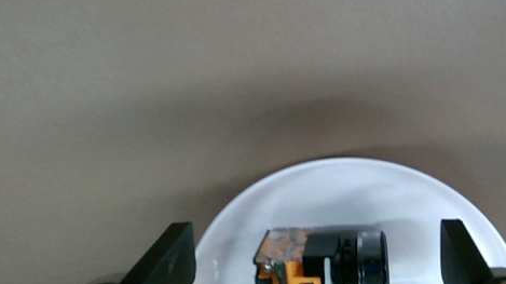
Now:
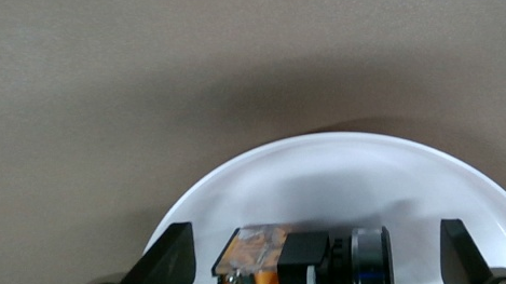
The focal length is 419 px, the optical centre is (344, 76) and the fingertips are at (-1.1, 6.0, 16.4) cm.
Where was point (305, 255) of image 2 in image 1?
[322, 250]
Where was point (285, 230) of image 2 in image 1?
[305, 232]
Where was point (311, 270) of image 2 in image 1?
[327, 261]
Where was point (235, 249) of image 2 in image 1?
[269, 245]
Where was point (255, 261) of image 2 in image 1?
[284, 254]
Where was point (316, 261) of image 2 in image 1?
[331, 255]
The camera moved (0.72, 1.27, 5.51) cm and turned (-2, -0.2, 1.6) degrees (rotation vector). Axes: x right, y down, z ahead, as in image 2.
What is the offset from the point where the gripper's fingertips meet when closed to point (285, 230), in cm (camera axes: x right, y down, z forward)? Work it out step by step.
Same point in image 1: (305, 232)
Lens distortion: small
With the camera's turn undone = (305, 232) rotated by (2, 0.2, -1.6) degrees = (311, 217)
Disparity in x = 311 - 285 = 26 px
Pixels from centre = 311 - 344 = -33 px
Depth = (focal length * move right - pixels from centre * move ahead) / disparity = (419 * 0.72 - (-33) * 5.51) / 26 = (301.68 - (-181.83)) / 26 = 483.51 / 26 = 18.6 cm
Right of the camera = (x - centre x) * depth / focal length = (285 - 344) * 18.6 / 419 = -2.6 cm
Down from the camera = (y - centre y) * depth / focal length = (230 - 76) * 18.6 / 419 = 6.8 cm
From the fingertips = (right, down, depth) - fingertips = (-2.6, 6.8, 18.6) - (-1.1, 6.0, 16.4) = (-1.5, 0.8, 2.2) cm
Between the fingers? no
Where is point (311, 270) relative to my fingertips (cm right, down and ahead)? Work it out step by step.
Same point in image 1: (327, 261)
Lens distortion: small
With the camera's turn undone = (327, 261) rotated by (2, 0.2, -1.6) degrees = (334, 244)
Disparity in y = 244 - 270 = -26 px
Pixels from centre = 244 - 76 = 168 px
Depth = (focal length * move down - pixels from centre * move ahead) / disparity = (419 * 1.27 - 168 * 5.51) / (-26) = (532.13 - 925.68) / (-26) = -393.55 / (-26) = 15.1 cm
Right of the camera = (x - centre x) * depth / focal length = (311 - 344) * 15.1 / 419 = -1.2 cm
Down from the camera = (y - centre y) * depth / focal length = (270 - 76) * 15.1 / 419 = 7.0 cm
From the fingertips = (right, down, depth) - fingertips = (-1.2, 7.0, 15.1) - (-1.1, 6.0, 16.4) = (-0.1, 1.0, -1.3) cm
Between the fingers? yes
